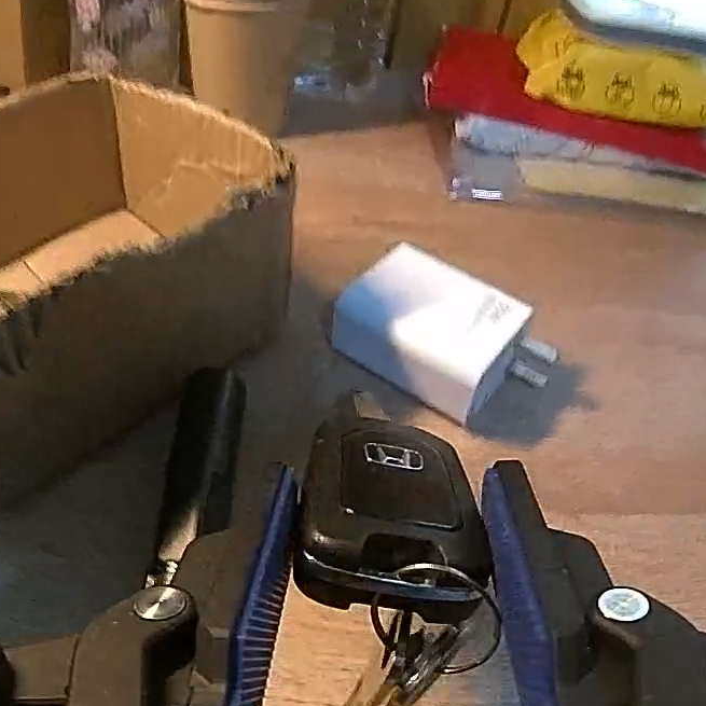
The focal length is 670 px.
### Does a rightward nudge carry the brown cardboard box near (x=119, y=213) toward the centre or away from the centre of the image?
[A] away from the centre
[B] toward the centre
[B]

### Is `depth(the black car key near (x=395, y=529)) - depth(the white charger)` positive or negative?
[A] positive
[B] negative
[B]

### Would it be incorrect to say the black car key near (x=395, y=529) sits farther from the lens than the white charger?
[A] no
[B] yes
[B]

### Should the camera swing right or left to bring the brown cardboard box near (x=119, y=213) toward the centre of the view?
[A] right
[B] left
[B]

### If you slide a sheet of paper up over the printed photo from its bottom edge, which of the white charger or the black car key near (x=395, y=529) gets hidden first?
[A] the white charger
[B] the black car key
[B]

